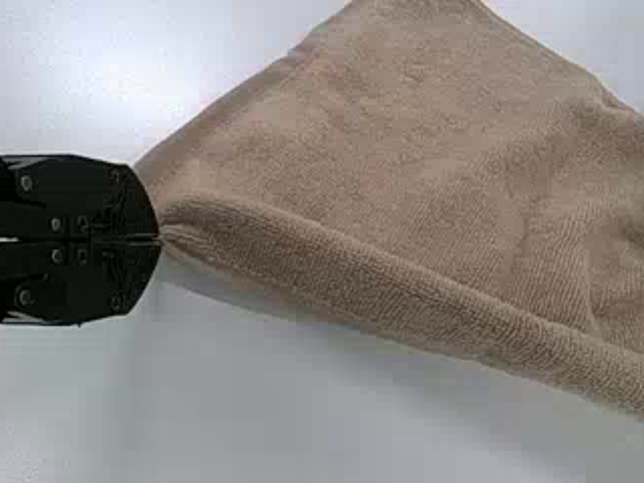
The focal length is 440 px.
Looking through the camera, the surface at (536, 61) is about 31.3 cm away.
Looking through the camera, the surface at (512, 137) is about 26.8 cm away.
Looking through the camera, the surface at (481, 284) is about 23.6 cm away.
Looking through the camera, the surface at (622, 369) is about 21.2 cm away.
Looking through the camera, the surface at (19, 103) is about 23.0 cm away.
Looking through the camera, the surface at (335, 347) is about 21.2 cm away.
